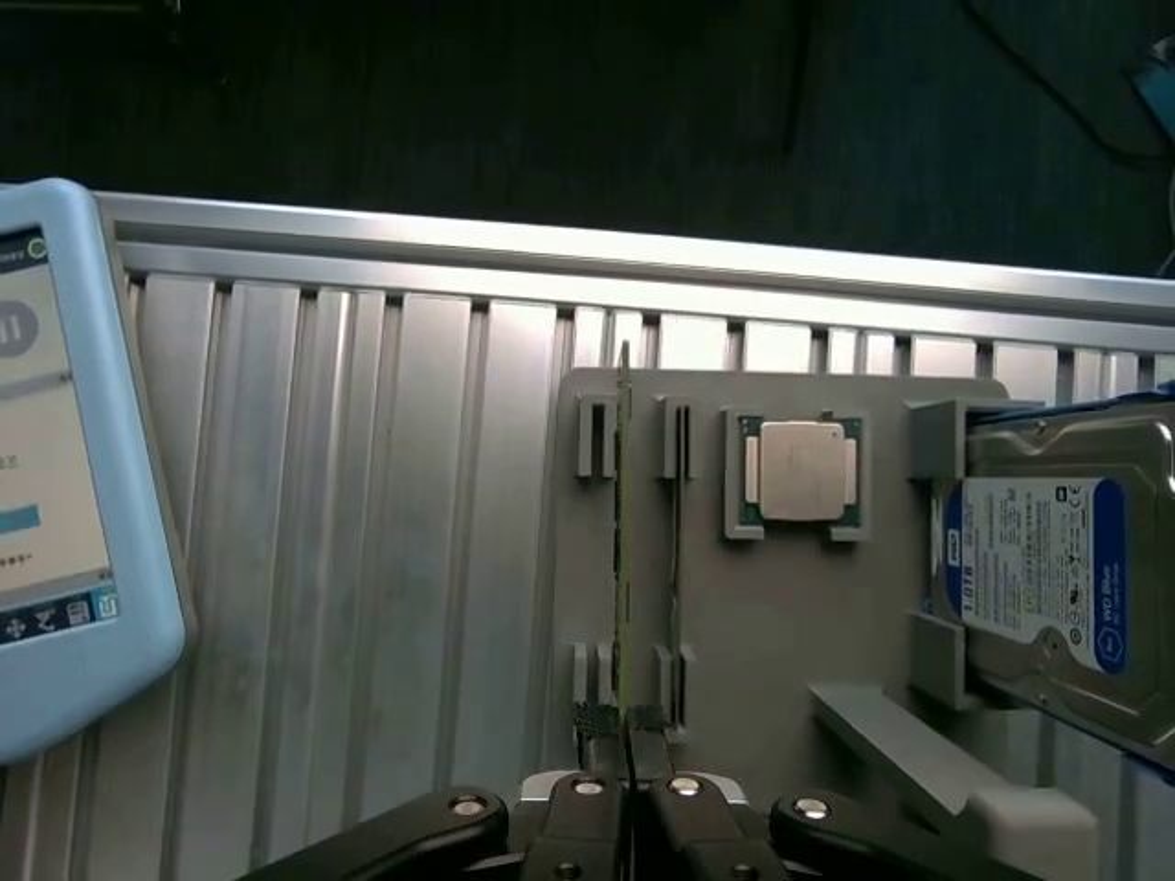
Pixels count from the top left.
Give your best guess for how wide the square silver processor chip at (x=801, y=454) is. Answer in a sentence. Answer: The width across the square silver processor chip at (x=801, y=454) works out to 38 mm.
